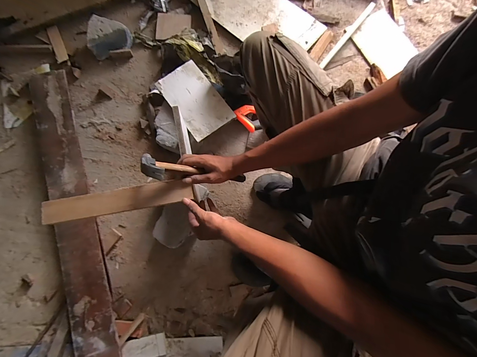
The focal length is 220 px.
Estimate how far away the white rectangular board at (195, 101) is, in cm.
72.0
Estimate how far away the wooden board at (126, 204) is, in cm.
51.1
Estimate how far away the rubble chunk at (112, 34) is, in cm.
80.5
